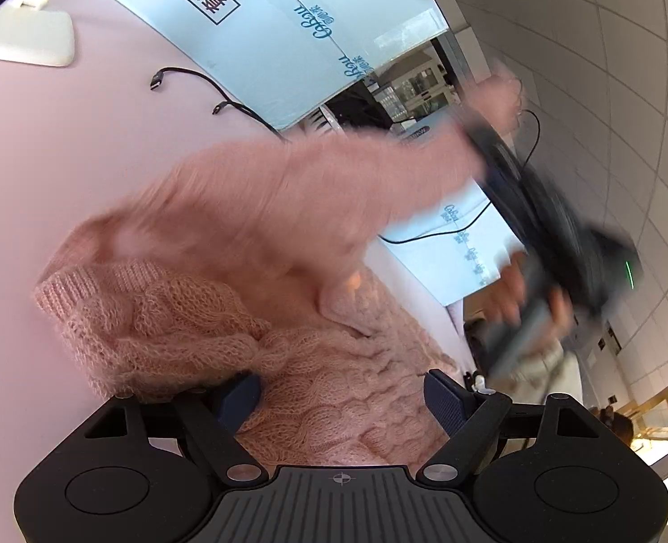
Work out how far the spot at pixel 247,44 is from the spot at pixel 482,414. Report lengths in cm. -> roughly 39.9 cm
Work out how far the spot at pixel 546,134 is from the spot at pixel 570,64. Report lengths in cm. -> roughly 131.2 cm
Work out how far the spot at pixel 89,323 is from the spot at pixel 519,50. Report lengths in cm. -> roughly 387.8 cm
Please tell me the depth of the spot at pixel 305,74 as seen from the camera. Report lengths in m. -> roughly 0.351 m
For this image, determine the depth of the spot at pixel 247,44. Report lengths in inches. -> roughly 12.1 in
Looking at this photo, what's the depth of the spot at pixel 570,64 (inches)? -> roughly 74.5 in
